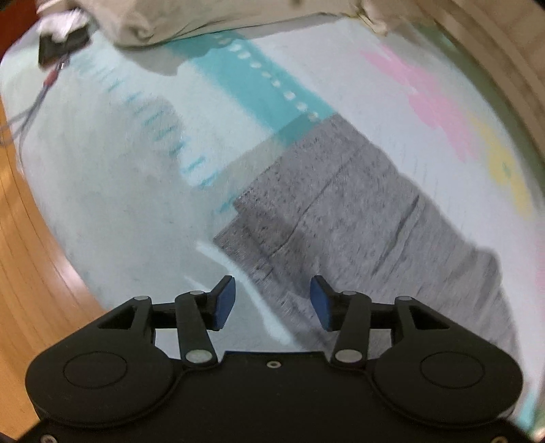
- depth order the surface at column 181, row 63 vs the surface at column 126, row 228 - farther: The surface at column 181, row 63
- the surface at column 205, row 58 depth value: 22.7 centimetres
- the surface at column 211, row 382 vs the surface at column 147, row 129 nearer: The surface at column 211, row 382
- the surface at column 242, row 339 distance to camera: 16.8 centimetres
